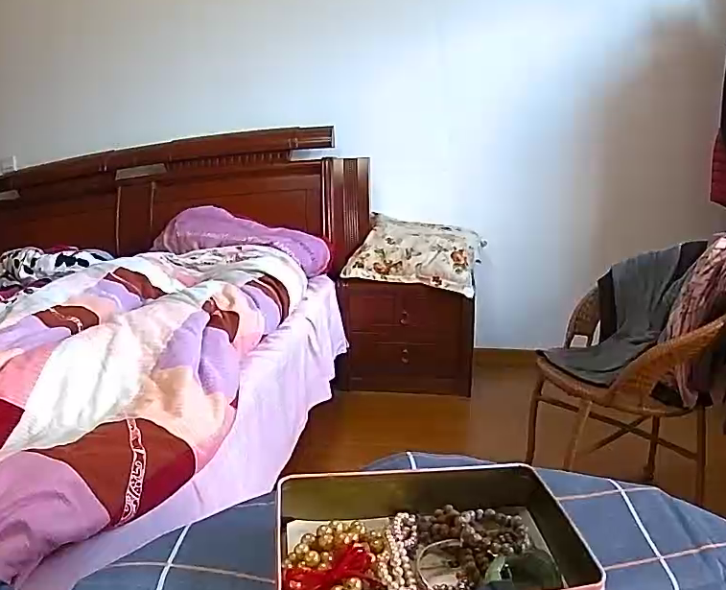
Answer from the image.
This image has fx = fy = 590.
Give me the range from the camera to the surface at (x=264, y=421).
1.26 metres.
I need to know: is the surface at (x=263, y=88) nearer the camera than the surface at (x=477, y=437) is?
No.
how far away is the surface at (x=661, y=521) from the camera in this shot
0.42 metres.
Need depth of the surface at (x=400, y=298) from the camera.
2.27 metres.
